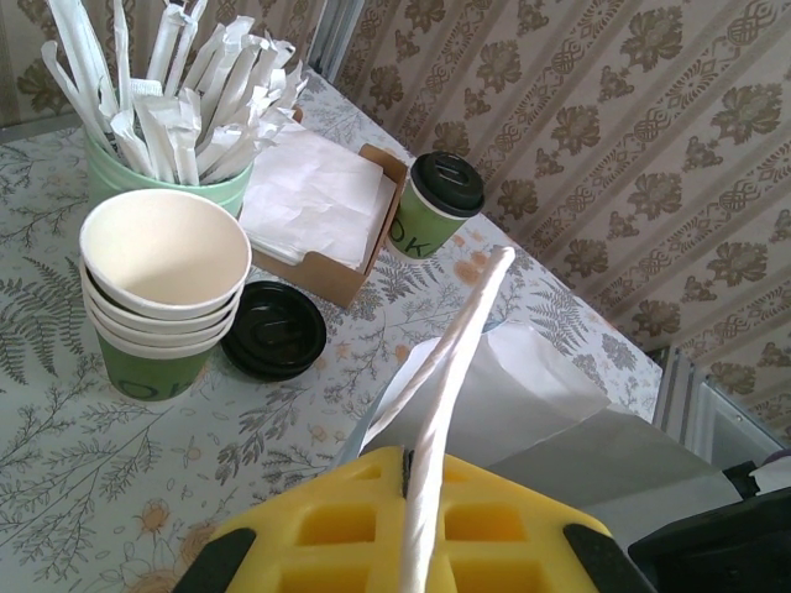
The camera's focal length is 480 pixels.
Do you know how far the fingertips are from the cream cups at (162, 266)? From the end effector fingertips to the cream cups at (162, 266) it is 11.1 in.
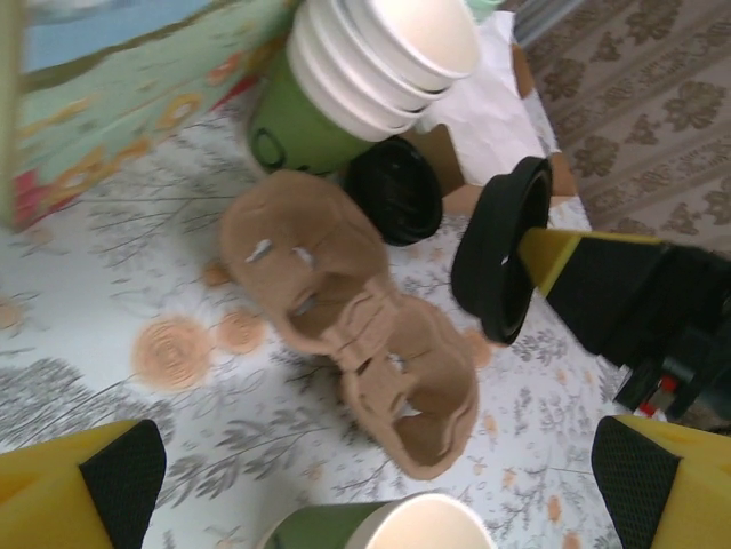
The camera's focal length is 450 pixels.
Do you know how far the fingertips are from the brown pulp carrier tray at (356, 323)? From the end effector fingertips to the brown pulp carrier tray at (356, 323) it is 7.0 in.
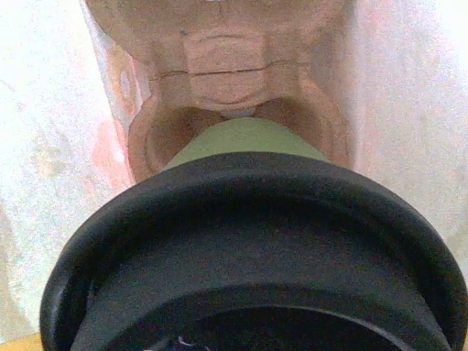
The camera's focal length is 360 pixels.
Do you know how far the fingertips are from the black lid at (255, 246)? From the end effector fingertips to the black lid at (255, 246) it is 1.9 in.
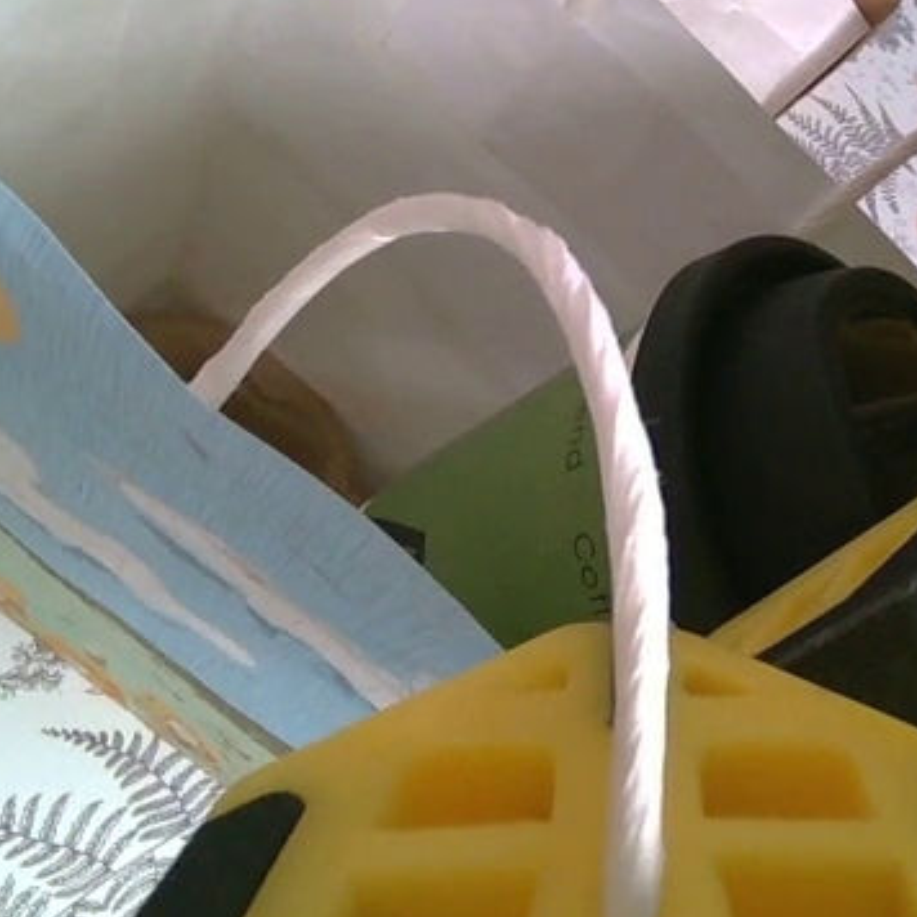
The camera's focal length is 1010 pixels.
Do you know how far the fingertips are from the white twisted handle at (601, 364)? From the end effector fingertips to the white twisted handle at (601, 364) it is 1.5 in.
